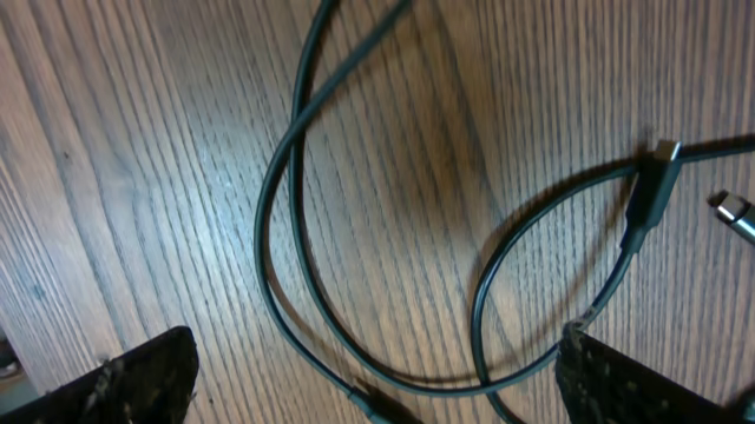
Query: Tell me whether the black plug at pixel [662, 164] is left or right of the end effector.
Result: Right.
Query: Determine, in the wrist camera frame, whether the TCP must shift up or down to point straight at the black plug at pixel [662, 164].
Result: Up.
